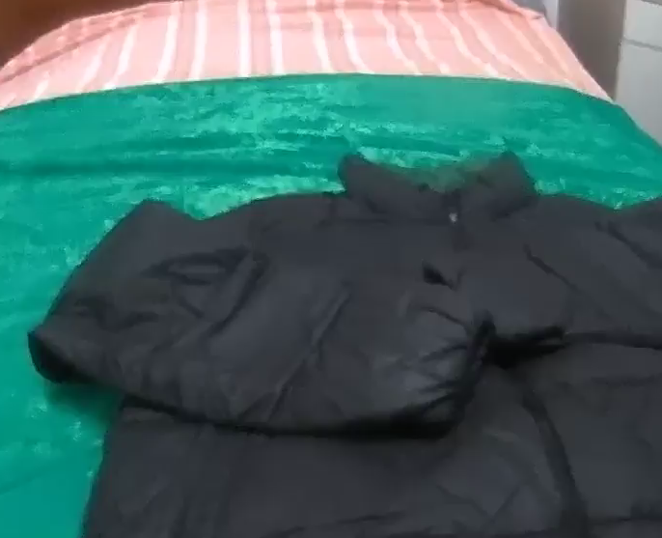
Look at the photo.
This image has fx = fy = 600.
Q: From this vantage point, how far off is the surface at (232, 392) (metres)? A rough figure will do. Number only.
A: 0.35
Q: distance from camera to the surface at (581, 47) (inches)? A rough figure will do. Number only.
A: 76
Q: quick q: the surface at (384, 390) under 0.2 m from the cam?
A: No
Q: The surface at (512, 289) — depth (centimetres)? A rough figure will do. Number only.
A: 43
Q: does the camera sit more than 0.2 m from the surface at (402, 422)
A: Yes
